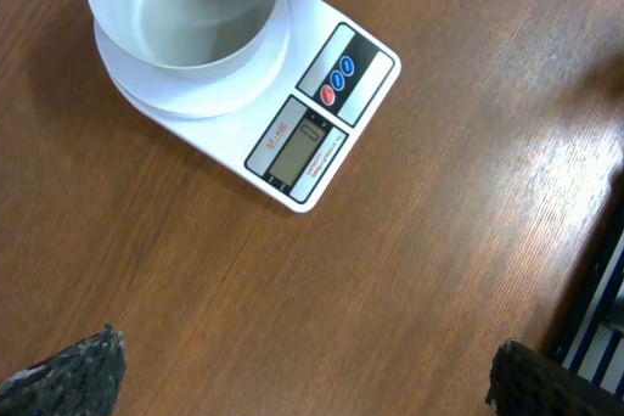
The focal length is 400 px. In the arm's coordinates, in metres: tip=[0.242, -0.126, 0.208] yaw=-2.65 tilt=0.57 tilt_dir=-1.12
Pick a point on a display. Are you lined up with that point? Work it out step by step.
Display: at (307, 138)
Going straight down, the gripper lands at: (305, 293)
Offset right in the picture ~ 0.000 m
Offset up in the picture ~ 0.120 m
Picture right, in the arm's axes = (cos(yaw), sin(yaw)) = (cos(-2.65), sin(-2.65)) = (-0.882, -0.472)
Picture up, in the arm's axes = (-sin(yaw), cos(yaw)) = (0.472, -0.882)
Move = offset right * picture right + offset up * picture up = 0.000 * (-0.882, -0.472) + 0.120 * (0.472, -0.882) = (0.057, -0.106) m
Goal = tip + move = (0.242, -0.126) + (0.057, -0.106) = (0.299, -0.232) m
Length of the move = sqrt(0.057**2 + (-0.106)**2) = 0.120 m
Lined up (within 0.02 m)? 0.120 >= 0.02, so no
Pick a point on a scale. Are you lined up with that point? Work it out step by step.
Scale: at (274, 119)
Going straight down, the gripper lands at: (305, 293)
Offset right in the picture ~ -0.026 m
Offset up in the picture ~ 0.133 m
Picture right, in the arm's axes = (cos(yaw), sin(yaw)) = (cos(-2.65), sin(-2.65)) = (-0.882, -0.472)
Picture up, in the arm's axes = (-sin(yaw), cos(yaw)) = (0.472, -0.882)
Move = offset right * picture right + offset up * picture up = -0.026 * (-0.882, -0.472) + 0.133 * (0.472, -0.882) = (0.086, -0.105) m
Goal = tip + move = (0.242, -0.126) + (0.086, -0.105) = (0.328, -0.231) m
Length of the move = sqrt(0.086**2 + (-0.105)**2) = 0.136 m
Lined up (within 0.02 m)? 0.136 >= 0.02, so no
